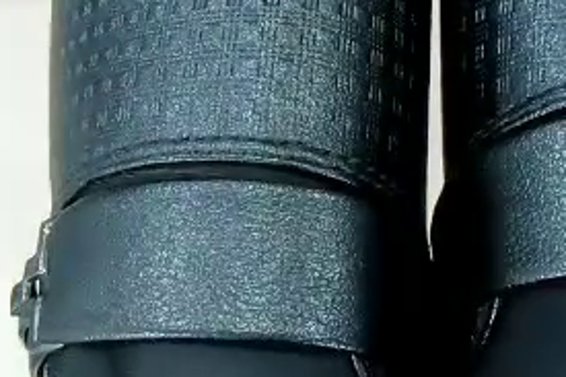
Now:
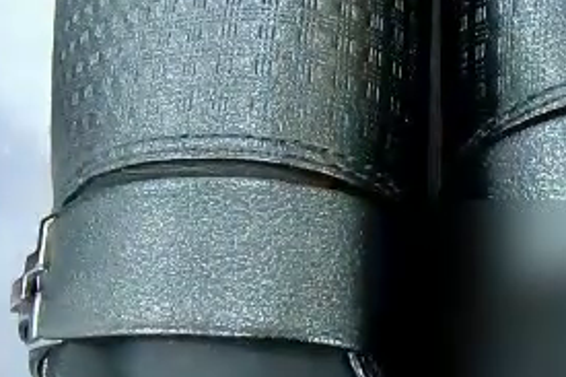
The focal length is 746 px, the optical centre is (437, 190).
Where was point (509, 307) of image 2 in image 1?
moved
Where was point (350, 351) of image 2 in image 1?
moved
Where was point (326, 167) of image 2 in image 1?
moved
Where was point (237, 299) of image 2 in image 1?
moved
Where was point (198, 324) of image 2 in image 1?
moved
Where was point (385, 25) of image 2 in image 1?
moved
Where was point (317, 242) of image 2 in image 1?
moved
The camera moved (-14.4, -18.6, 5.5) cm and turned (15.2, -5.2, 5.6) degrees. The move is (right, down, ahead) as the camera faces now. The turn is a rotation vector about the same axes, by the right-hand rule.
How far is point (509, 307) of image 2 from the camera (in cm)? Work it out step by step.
Match in image 1: it moved, so can't triangulate
Estimated depth ~ 9.7 cm
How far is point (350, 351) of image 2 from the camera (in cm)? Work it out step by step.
Match in image 1: it moved, so can't triangulate
Estimated depth ~ 10.1 cm
